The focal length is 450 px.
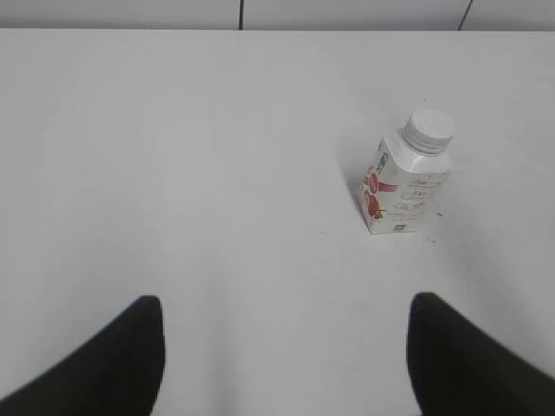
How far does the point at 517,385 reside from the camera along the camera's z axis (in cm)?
7.8

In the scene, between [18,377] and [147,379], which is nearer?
[147,379]

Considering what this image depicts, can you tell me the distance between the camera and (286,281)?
0.40 m

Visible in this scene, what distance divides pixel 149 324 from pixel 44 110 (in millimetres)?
499

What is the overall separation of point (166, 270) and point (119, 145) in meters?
0.17

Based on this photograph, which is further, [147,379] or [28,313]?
[28,313]

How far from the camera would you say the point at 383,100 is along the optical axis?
581mm

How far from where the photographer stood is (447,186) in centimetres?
48.8

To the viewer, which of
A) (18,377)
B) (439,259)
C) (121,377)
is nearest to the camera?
(121,377)

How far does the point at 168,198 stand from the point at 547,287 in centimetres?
35.9

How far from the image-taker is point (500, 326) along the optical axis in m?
0.38

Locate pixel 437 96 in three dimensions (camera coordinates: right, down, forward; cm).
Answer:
(20.9, -14.6, 59.3)

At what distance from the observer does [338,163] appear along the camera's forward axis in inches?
19.65

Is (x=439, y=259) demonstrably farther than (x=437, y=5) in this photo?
No

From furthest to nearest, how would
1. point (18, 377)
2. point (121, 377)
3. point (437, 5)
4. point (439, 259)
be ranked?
point (437, 5)
point (439, 259)
point (18, 377)
point (121, 377)

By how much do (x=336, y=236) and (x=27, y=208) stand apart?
292 millimetres

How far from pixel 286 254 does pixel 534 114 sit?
39.4cm

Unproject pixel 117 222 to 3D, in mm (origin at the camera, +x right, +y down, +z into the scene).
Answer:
(-149, 13, 426)

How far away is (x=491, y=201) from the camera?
0.48 metres

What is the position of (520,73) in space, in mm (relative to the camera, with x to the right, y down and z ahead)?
(342, -190, 642)

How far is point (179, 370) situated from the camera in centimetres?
34.4

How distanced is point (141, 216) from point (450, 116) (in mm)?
391

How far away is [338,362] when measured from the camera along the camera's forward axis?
0.35 meters
